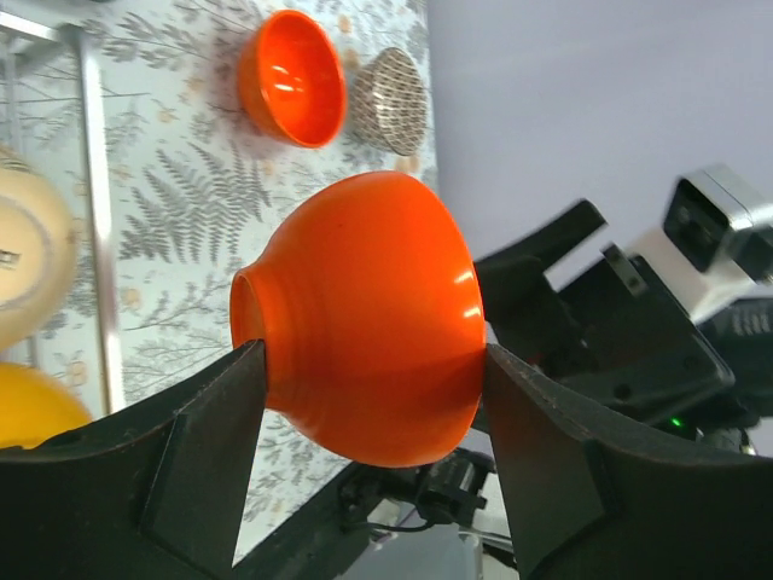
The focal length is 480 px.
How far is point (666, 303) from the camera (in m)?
0.243
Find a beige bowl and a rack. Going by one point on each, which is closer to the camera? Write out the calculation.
Beige bowl: pixel (390, 93), depth ≈ 52.1 cm
Rack: pixel (33, 45), depth ≈ 24.8 cm
Depths: 24.8 < 52.1
Closer: rack
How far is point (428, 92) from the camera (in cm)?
70.9
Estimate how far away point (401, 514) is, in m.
0.689
